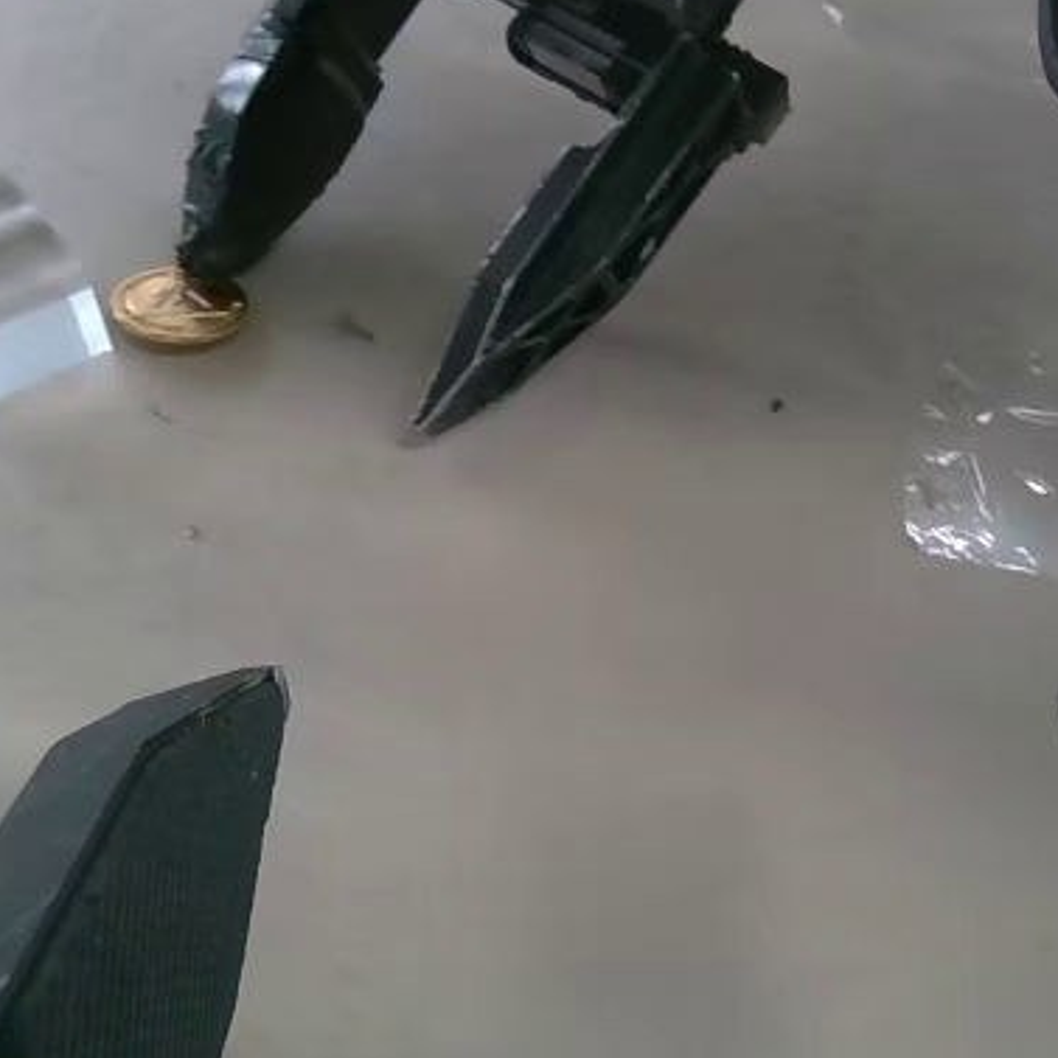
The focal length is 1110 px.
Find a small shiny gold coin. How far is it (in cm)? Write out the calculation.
Pixel: (172, 312)
Opposite edges: (110, 307), (245, 307)
Size in pixels = 245 - 110 = 135 px
Real size ≈ 2.3 cm
Depth = focal length · real size / size in pixels = 1110 · 2.3 / 135 = 18.9 cm
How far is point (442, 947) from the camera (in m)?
0.141
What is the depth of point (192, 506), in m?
0.175
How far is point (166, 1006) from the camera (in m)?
0.071
